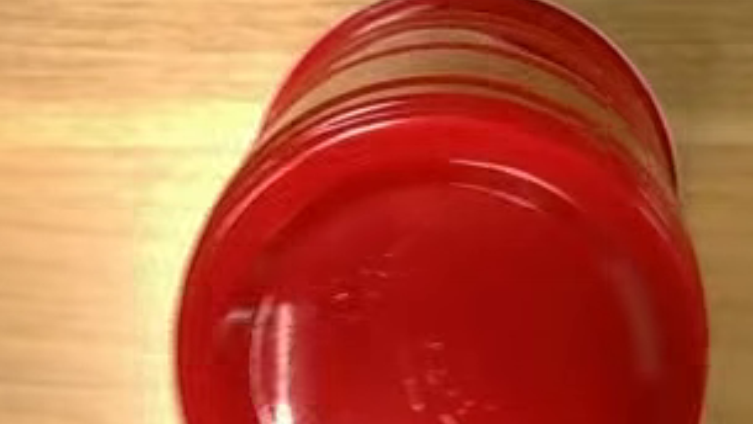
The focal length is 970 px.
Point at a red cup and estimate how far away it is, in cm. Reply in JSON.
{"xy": [440, 331], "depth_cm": 11.0}
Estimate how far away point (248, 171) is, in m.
0.109
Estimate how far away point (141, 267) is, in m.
0.223
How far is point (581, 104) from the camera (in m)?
0.117
